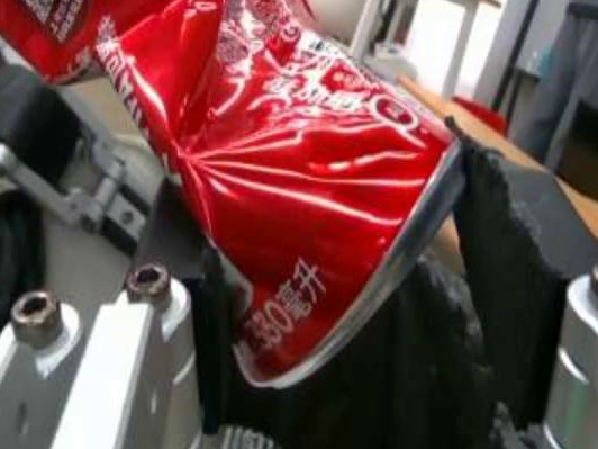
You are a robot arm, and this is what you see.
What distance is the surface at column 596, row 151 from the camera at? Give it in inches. Its depth is about 58.8 in.
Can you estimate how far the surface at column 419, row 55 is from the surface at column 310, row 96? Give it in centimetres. About 402.9 cm.
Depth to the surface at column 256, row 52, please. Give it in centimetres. That's 11.8 cm.
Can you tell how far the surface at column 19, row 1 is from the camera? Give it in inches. Approximately 4.8 in.
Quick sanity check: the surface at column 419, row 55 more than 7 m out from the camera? No
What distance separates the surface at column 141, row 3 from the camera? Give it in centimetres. The camera is 11.8 cm from the surface at column 141, row 3.
